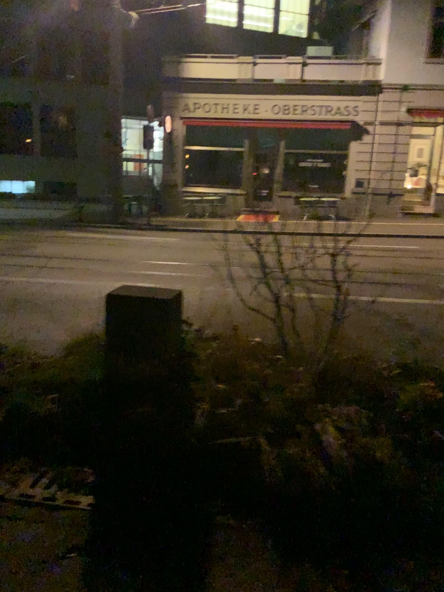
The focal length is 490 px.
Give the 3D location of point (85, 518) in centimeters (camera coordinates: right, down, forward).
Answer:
(-59, 99, 212)

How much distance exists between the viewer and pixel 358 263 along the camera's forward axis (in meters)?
3.15

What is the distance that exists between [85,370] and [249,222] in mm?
1352

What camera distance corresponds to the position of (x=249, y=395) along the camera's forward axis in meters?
2.78

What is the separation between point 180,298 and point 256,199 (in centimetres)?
78

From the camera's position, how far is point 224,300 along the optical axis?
2.97 meters

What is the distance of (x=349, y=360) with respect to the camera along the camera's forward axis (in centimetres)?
298

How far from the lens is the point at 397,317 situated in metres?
2.99

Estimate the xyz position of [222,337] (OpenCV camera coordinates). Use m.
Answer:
(0.01, 0.31, 3.16)

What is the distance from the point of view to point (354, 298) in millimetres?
2971

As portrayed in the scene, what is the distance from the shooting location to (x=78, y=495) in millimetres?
2270

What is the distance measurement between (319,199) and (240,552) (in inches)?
78.1

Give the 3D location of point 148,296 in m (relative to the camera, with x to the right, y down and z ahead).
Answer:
(-0.44, 0.04, 2.95)

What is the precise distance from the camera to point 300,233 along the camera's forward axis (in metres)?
2.66

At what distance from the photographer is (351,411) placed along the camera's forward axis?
2.57m
